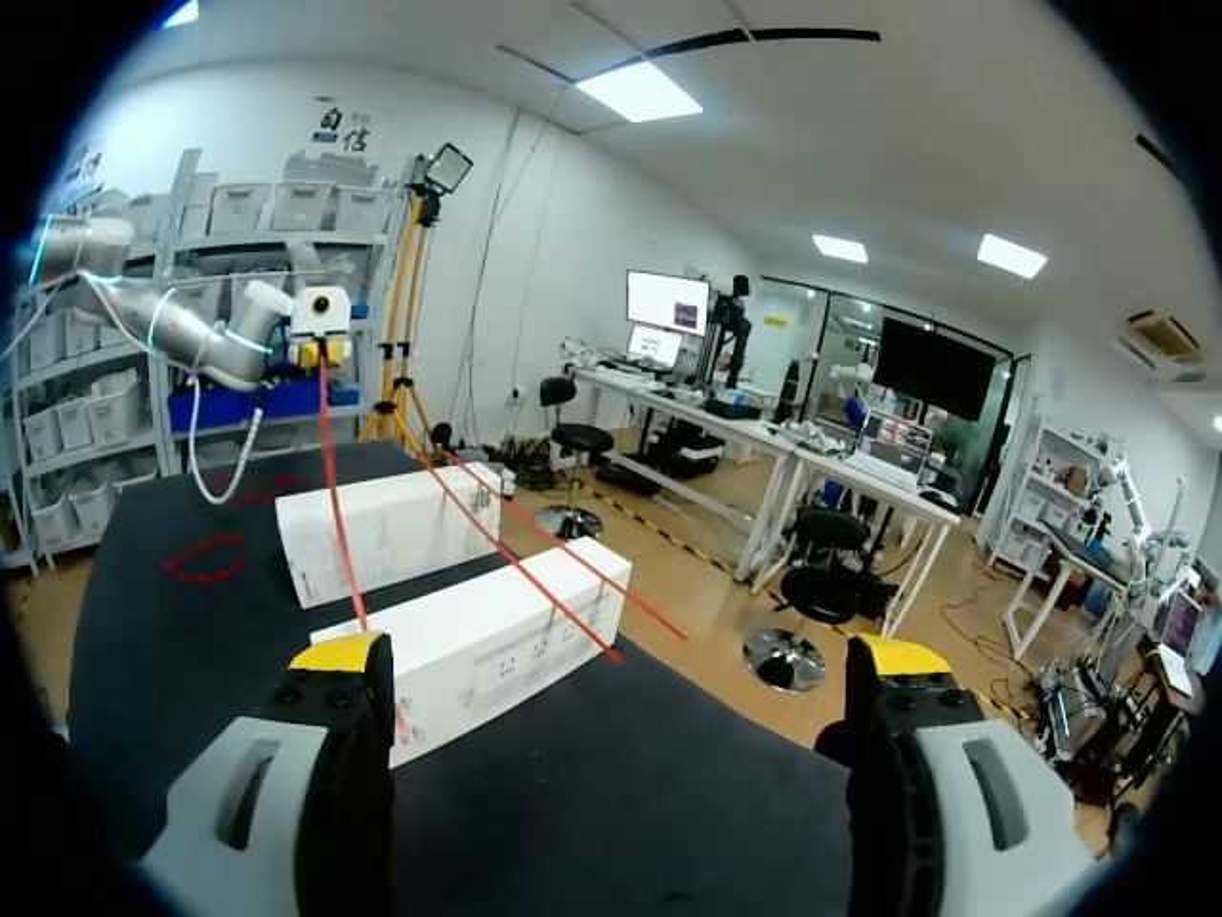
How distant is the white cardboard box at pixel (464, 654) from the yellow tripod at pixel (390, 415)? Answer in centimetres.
187.1 centimetres
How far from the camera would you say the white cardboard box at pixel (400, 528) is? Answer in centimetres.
39.7 centimetres
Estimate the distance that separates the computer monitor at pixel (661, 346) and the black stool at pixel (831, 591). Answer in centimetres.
182.2 centimetres
